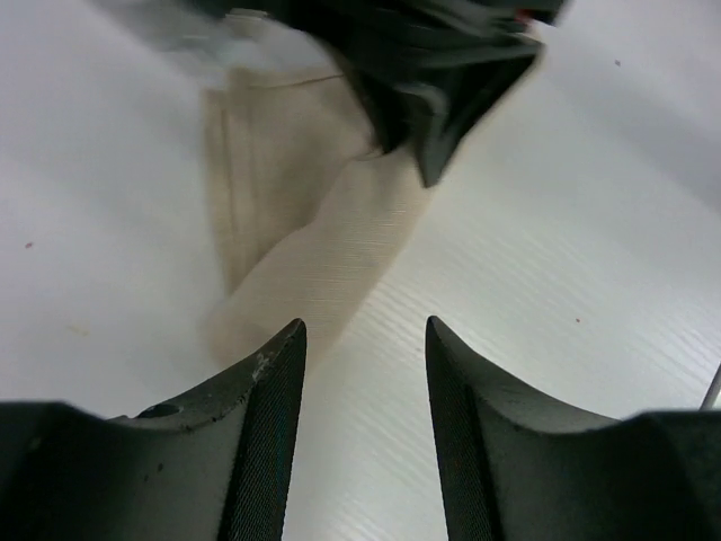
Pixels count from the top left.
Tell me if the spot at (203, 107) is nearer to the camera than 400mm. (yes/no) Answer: yes
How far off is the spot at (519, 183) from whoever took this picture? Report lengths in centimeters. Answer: approximately 26.3cm
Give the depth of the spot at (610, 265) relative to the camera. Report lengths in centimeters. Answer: approximately 26.5cm
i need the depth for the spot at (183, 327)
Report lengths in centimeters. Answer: approximately 21.5cm
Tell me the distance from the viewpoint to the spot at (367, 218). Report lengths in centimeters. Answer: approximately 21.7cm
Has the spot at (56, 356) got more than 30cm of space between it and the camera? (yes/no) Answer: no
